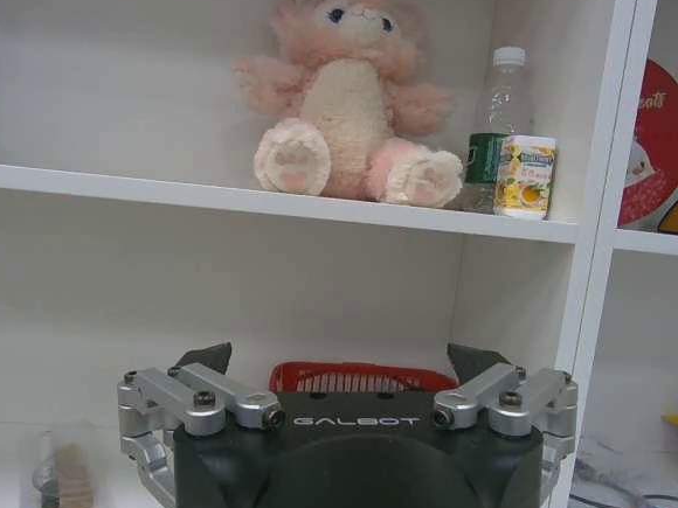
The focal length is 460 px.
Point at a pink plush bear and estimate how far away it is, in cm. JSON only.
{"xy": [345, 101], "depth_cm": 48.6}
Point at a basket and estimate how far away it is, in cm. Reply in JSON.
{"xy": [296, 375], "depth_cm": 62.7}
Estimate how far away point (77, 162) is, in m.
0.586
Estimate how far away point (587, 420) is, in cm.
70.7
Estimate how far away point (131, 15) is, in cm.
57.0
